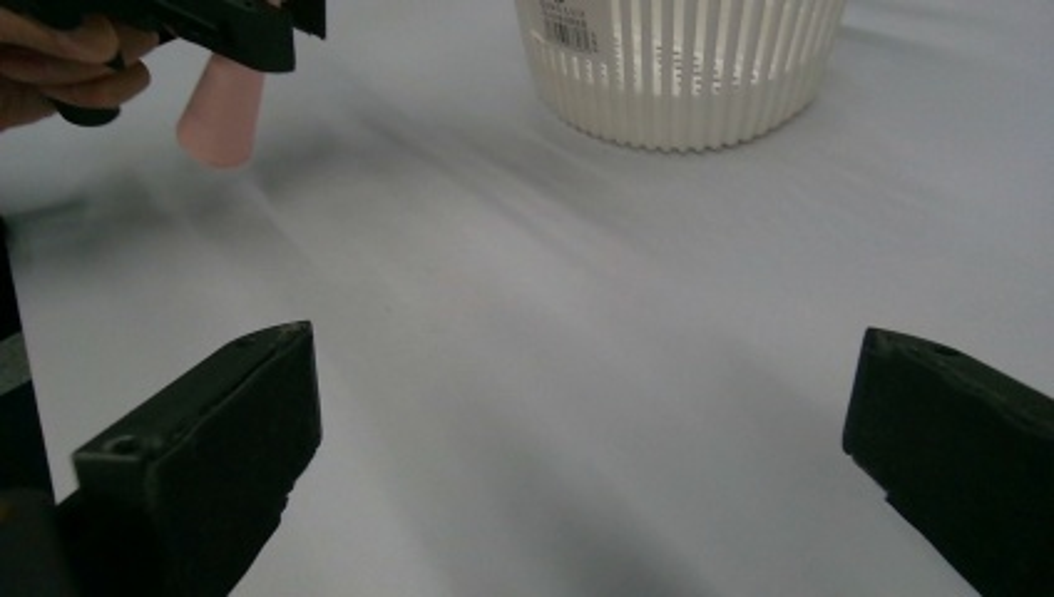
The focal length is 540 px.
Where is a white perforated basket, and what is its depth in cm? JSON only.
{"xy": [652, 98], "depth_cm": 22.6}
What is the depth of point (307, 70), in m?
0.371
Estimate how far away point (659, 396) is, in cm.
17.2
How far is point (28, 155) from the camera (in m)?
0.372
